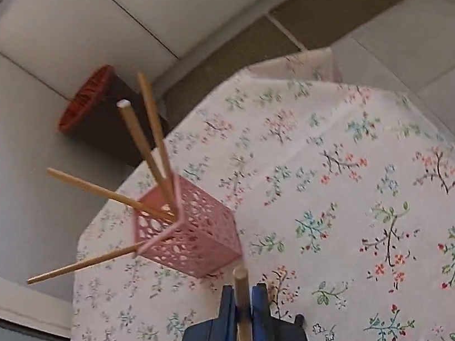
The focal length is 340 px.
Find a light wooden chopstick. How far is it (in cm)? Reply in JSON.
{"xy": [66, 178], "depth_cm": 35.7}
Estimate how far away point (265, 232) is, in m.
0.379
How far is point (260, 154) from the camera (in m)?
0.436
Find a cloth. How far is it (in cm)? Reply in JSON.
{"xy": [372, 228], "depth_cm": 30.6}
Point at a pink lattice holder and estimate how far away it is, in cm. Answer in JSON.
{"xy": [199, 243], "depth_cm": 34.8}
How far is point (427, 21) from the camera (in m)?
0.676
